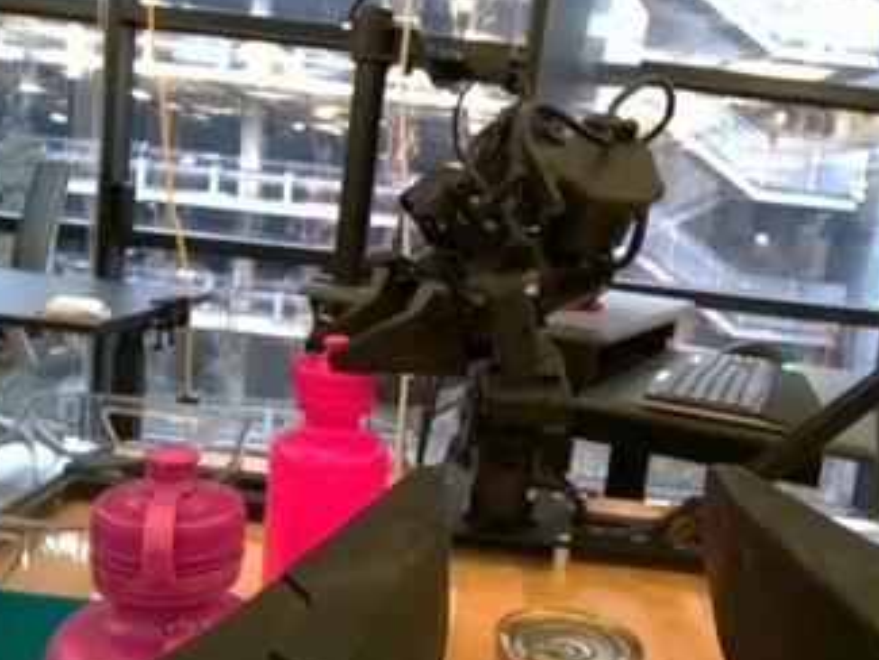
Guess how far the can is from the lens. [inches]
About 19.7 inches
Am I to the right of the purple bottle near (169, 517), meaning I should slide left? Yes or no?
Yes
Tell me the distance from the viewpoint to the purple bottle near (169, 517). [inches]
About 10.3 inches
Give the vertical distance between the gripper's pointing direction and the can in the hand-mounted camera view. [inches]
Down by 10.8 inches
